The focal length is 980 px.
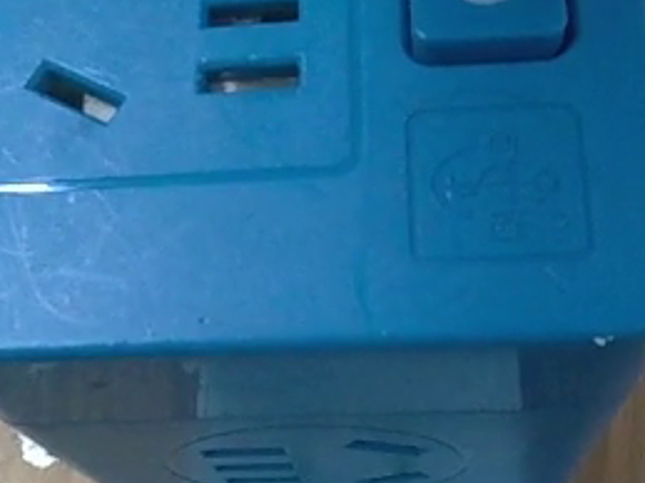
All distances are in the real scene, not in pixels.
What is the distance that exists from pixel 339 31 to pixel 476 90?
0.040ft

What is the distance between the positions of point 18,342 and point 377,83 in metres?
0.03

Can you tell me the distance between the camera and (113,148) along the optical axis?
78mm

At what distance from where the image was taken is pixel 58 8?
84 mm

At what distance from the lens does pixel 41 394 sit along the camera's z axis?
3.02 inches

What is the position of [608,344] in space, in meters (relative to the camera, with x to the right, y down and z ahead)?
(0.020, 0.007, 0.069)

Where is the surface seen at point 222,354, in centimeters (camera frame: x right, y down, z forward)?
(-0.7, 0.8, 7.1)

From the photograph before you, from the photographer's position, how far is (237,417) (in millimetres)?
83

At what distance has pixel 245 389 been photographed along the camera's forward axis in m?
0.08

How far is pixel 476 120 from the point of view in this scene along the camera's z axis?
7.7cm

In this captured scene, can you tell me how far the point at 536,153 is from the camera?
75 millimetres

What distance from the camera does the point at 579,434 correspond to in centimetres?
8.9

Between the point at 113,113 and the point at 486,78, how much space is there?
0.03 m

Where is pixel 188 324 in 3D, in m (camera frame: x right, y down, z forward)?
(-0.010, 0.006, 0.071)

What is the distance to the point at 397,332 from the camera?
0.07 metres
